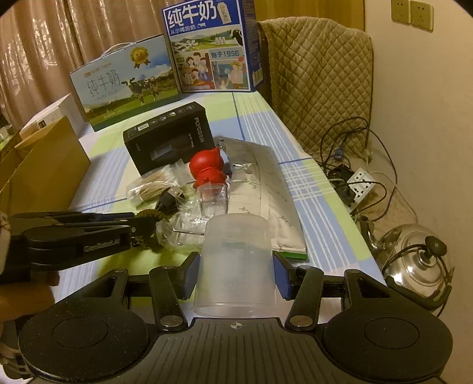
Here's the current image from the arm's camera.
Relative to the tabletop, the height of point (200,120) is 60 millimeters.
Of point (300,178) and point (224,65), point (224,65) is higher.
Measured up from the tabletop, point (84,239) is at 112 millimeters.
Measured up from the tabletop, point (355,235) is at 0 millimeters.
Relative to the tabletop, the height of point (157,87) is 60 millimeters.
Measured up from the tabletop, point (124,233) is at 84 millimeters.
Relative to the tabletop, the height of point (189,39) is 166 millimeters.
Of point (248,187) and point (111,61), point (248,187) is lower.
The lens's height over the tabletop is 200 millimeters.
